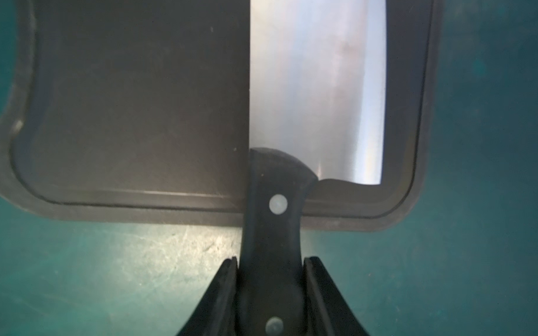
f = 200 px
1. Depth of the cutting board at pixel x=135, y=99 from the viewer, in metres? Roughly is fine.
Approximately 0.13 m.
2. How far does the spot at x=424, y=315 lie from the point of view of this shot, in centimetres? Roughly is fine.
Approximately 17 cm.
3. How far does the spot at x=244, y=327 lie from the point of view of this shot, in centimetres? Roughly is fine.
Approximately 7 cm.
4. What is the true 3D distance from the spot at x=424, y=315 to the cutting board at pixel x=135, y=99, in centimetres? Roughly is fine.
Approximately 27 cm.
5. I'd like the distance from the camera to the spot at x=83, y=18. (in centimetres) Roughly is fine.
Approximately 12 cm.
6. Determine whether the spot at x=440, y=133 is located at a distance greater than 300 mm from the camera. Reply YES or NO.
NO.
